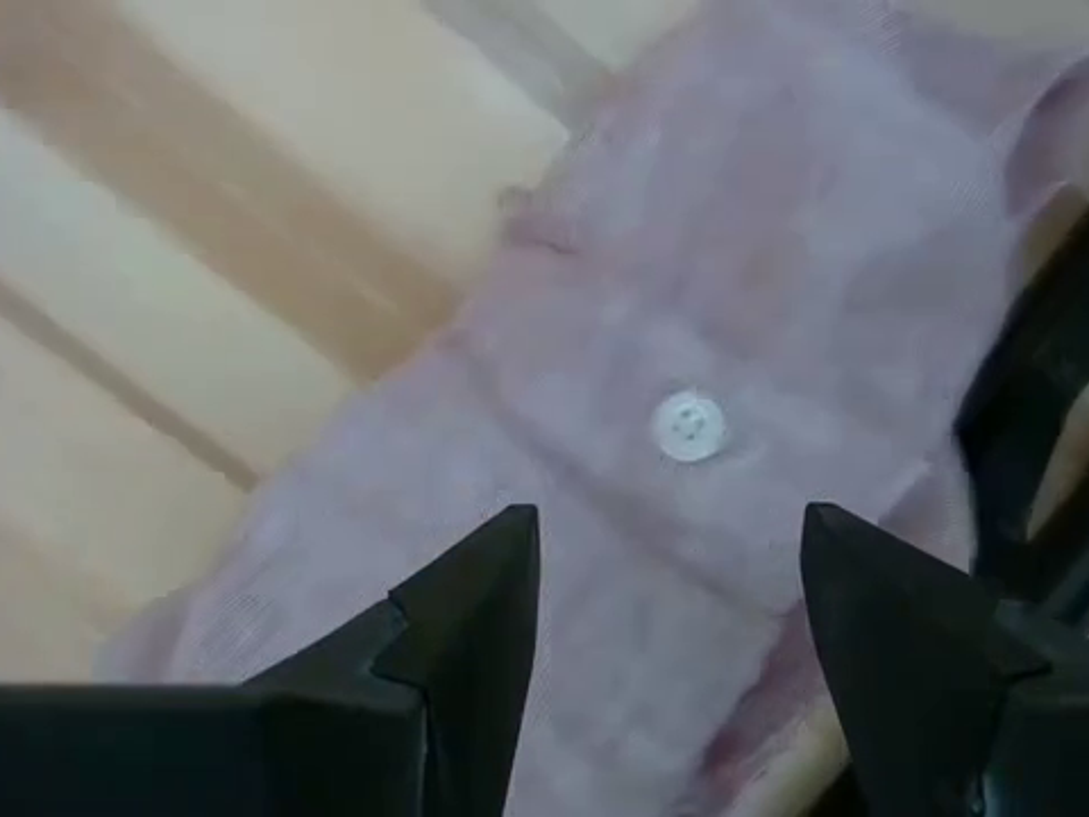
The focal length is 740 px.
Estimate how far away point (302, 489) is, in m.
0.208
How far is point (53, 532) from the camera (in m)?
0.205
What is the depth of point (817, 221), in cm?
20.5
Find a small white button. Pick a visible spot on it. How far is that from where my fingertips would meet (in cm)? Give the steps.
Where the fingertips would meet: pixel (673, 539), depth ≈ 10.9 cm
Small white button: pixel (688, 425), depth ≈ 20.8 cm
Ahead = object depth - fingertip depth = 20.8 - 10.9 = 9.9 cm
Right of the fingertips ≈ 1.4 cm
Down from the fingertips ≈ -1.5 cm
Distance = √(ahead² + right² + down²) = √(9.9² + 1.4² + (-1.5)²) = 10.1 cm
